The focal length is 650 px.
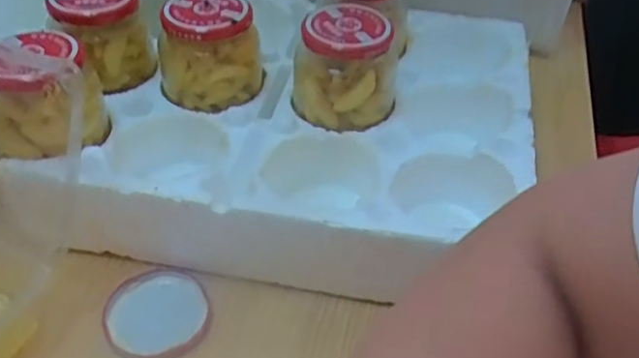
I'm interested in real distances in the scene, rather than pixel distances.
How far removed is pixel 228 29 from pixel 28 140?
16.8 cm

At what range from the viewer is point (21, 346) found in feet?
1.42

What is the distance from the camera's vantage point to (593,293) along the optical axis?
278 millimetres

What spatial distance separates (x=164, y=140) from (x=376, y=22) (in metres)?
0.19

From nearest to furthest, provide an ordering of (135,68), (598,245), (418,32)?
(598,245) < (135,68) < (418,32)

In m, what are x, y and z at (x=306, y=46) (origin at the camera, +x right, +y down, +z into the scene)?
(-0.010, -0.103, 0.507)

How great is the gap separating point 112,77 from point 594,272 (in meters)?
0.42

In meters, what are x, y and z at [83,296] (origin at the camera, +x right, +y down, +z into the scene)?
(-0.169, 0.084, 0.471)

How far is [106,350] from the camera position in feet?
1.43

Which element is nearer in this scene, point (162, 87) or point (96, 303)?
point (96, 303)

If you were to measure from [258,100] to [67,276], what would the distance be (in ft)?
0.65

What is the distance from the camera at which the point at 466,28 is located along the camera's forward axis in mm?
663

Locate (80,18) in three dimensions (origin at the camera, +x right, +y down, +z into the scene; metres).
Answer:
(-0.192, -0.129, 0.526)

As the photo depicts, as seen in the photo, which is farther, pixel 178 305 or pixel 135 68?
pixel 135 68

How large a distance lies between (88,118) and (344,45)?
0.20 metres

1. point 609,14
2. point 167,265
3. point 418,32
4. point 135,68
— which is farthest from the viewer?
point 609,14

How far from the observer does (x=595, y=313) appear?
28.2cm

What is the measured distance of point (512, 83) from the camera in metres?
0.56

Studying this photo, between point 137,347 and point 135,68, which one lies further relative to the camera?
point 135,68

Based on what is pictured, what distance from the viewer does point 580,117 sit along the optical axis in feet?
2.77

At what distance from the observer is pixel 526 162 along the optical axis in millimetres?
486

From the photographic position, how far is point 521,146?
19.39 inches

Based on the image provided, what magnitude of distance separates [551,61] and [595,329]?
0.55 metres
